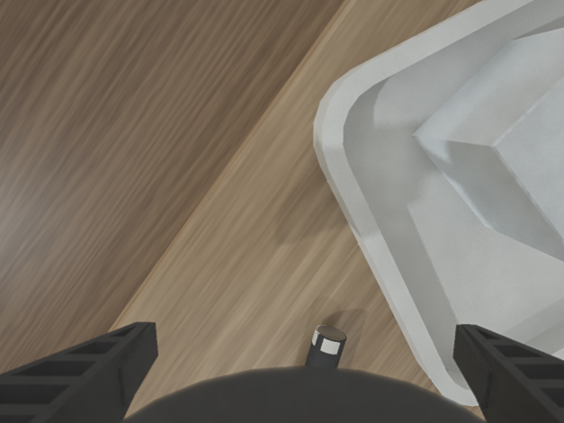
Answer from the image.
Is the tray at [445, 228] sitting left or right of the fingertips?
Answer:
Right, as far as I can tell.
is it lined up with the spot at [319, 202] within 5 centimeters or not
Return a boolean.
Answer:
True
How much higher or lower than the tool line is the tray, as seen by the wrist camera?
Answer:
Approximately 1.8 centimeters up.
does the spot at [383, 309] fall within 20 centimeters of gripper tips
Return a boolean.
Answer:
True
In the direction the gripper is pointing, how far off is the tray?
Answer:
Around 6.2 centimeters to go.
how far in front of the tool tip is the spot at [319, 202], along the approach
Answer:
5.4 centimeters from the fingertips.
